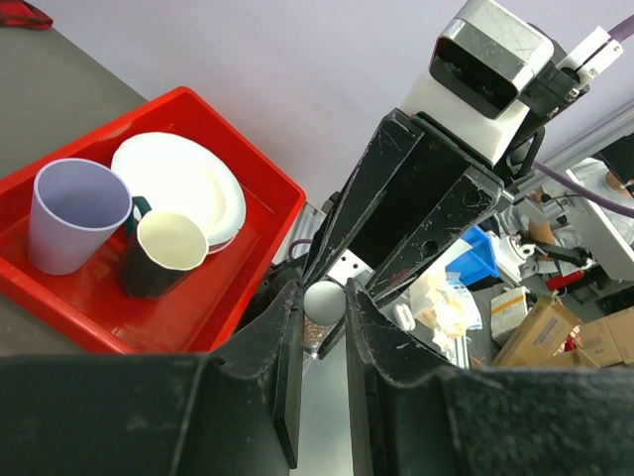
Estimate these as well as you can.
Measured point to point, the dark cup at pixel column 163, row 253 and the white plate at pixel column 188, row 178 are 19.4 centimeters apart.
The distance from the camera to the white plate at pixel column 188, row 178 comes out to 62.8 centimeters.
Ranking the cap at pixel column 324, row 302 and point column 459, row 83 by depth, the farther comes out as point column 459, row 83.
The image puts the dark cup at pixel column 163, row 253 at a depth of 47.3 centimeters.
